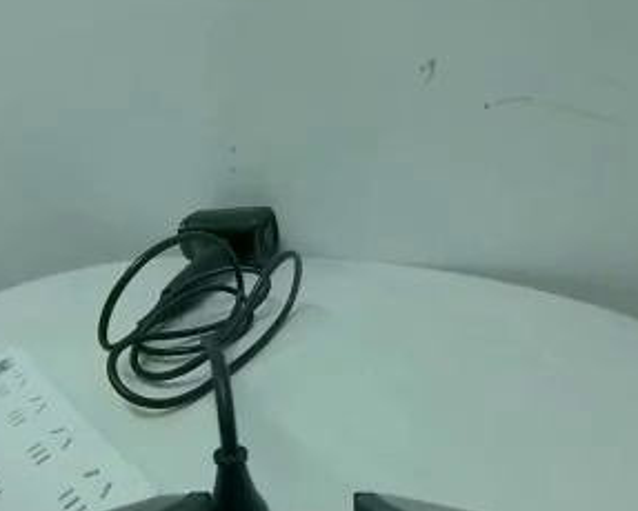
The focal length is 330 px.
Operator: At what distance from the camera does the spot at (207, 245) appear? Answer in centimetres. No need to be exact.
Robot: 40 cm.
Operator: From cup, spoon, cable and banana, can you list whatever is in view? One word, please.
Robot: Cable
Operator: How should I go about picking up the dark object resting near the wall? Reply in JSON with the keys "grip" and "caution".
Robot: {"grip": "hold it by its solid black body", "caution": "keep clear of the looped cable so it does not snag or get pulled"}
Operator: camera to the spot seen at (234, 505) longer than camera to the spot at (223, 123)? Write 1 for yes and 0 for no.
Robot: 0
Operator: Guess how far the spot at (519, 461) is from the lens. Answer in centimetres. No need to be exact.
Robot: 14 cm.
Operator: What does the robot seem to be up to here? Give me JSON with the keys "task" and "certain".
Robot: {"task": "possibly handling or tidying a black corded device", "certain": false}
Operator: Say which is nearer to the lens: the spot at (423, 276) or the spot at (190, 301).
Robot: The spot at (190, 301).
